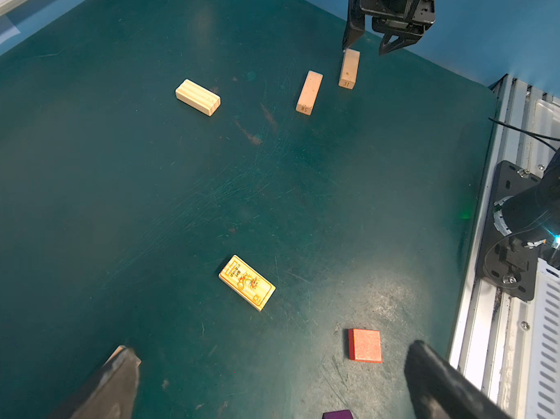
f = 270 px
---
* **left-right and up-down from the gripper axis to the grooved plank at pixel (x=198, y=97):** Left 3.9 inches / up 1.3 inches
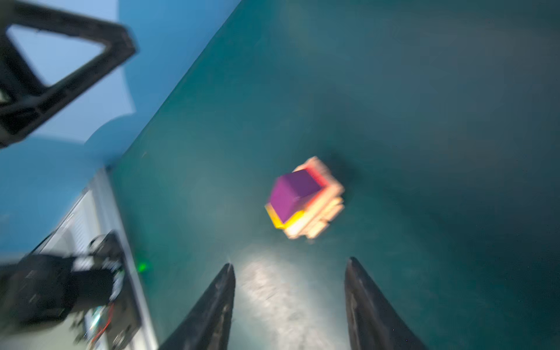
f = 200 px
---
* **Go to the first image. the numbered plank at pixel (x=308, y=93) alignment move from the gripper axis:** Right 2.7 inches / up 1.4 inches
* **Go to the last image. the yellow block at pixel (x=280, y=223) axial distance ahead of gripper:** 3.8 inches
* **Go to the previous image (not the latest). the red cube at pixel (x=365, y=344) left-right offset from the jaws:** Right 4.2 inches
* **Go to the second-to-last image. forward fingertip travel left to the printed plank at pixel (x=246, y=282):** 6.9 inches
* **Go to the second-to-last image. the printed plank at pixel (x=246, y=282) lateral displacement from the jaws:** Left 0.9 inches
